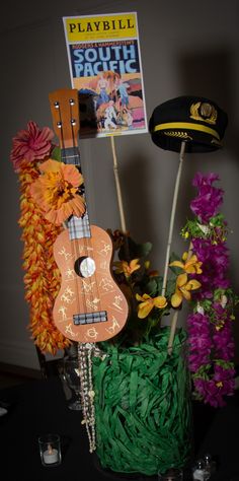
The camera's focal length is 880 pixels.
Could you tell me the width of the green raffia basket @ column 144, row 406? Use a full sentence.
Answer: The real width of the green raffia basket @ column 144, row 406 is roughly 0.2 m.
Guess the length of the green raffia basket @ column 144, row 406. Use a full sentence.
Answer: Based on the photo, the length of the green raffia basket @ column 144, row 406 is estimated at 0.3 m.
Would a 0.076 m slot accommodate the black captain hat @ column 188, row 125 widthwise? (Y/N)
Answer: N
what is distance of the wooden dowel stick @ column 172, row 217 to the camera
Use a full sentence.
Answer: The depth of the wooden dowel stick @ column 172, row 217 is 1.8 m.
